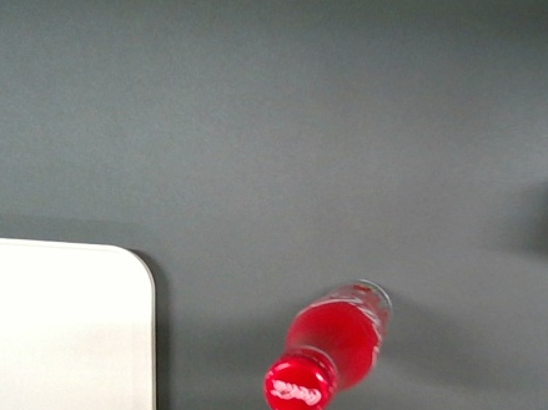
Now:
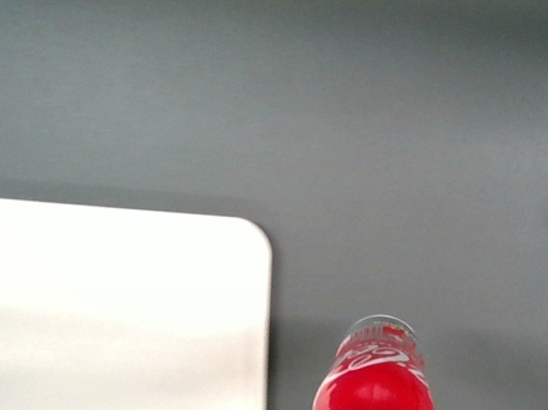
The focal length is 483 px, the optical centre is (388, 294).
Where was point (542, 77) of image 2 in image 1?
[469, 68]
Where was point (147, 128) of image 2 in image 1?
[12, 143]
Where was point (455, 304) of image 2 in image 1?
hidden
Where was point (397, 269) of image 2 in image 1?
[304, 303]
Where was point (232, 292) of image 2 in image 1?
[114, 331]
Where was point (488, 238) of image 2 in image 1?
[412, 264]
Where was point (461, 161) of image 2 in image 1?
[374, 171]
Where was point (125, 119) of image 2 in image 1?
out of view
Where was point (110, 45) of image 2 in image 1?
out of view
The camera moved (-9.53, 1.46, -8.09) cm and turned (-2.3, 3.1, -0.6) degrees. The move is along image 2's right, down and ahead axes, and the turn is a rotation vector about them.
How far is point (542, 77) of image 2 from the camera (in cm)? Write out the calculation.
In image 1: (469, 68)
Lens distortion: small
Corrected for the turn = (469, 68) rotated by (2.3, -3.1, 0.6) degrees = (446, 47)
Shift in x = 446 - 542 = -96 px
Pixels from centre = 446 - 388 = 58 px
Depth = (focal length · move right - pixels from centre · move ahead) / shift = (483 · (-9.53) - 58 · (-8.09)) / (-96) = (-4602.99 - (-469.22)) / (-96) = -4133.77 / (-96) = 43.1 cm
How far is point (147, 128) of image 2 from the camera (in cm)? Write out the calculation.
In image 1: (12, 143)
Lens distortion: too large to triangulate
Depth ≈ 43.5 cm
